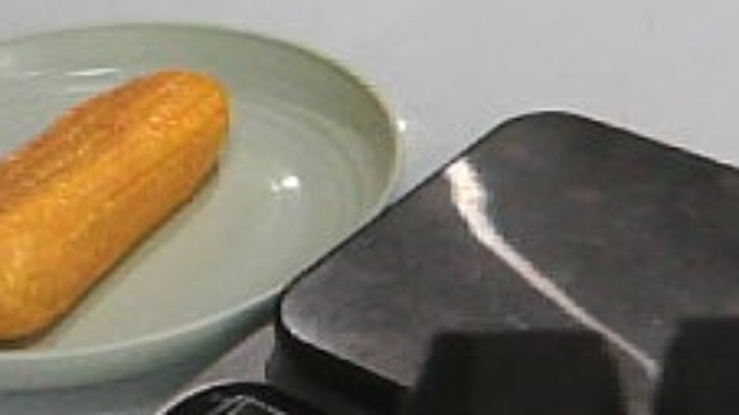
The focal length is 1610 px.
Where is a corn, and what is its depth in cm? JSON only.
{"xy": [17, 240], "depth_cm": 45.2}
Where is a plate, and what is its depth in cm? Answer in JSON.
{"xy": [309, 161], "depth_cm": 55.2}
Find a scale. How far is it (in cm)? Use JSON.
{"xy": [570, 223], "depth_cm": 47.4}
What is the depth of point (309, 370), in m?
0.424
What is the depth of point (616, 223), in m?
0.475
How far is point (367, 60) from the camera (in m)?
0.642
